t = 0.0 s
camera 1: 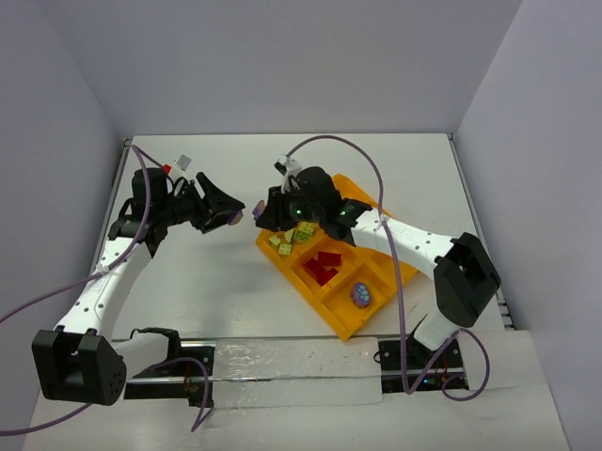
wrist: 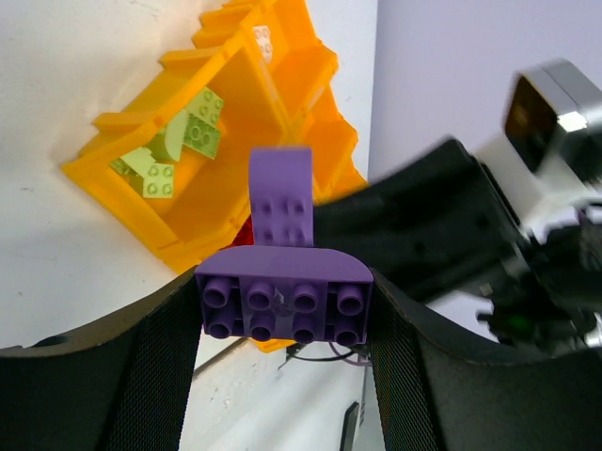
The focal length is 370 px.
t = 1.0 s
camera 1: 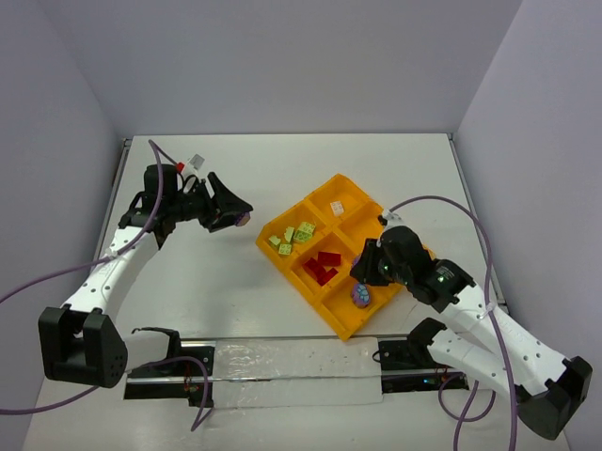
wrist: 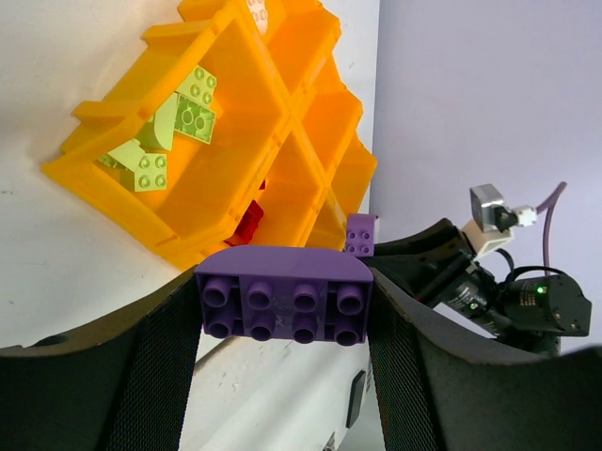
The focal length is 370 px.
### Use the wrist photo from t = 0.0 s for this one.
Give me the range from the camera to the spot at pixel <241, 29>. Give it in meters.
It's about 0.311 m away.

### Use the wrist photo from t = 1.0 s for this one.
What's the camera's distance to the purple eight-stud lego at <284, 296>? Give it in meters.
Roughly 0.128 m from the viewpoint.

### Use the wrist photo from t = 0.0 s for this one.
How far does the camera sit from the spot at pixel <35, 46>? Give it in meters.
Its depth is about 0.251 m.

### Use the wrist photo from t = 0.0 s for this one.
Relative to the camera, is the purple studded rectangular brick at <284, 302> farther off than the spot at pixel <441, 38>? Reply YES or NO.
NO

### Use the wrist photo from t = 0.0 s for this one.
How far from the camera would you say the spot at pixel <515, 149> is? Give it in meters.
0.188 m or so.

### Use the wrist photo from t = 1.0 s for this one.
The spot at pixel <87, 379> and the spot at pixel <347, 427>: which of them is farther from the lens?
The spot at pixel <347, 427> is more distant.

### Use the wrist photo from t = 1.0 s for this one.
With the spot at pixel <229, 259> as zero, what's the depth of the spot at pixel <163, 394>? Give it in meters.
Just about -0.035 m.

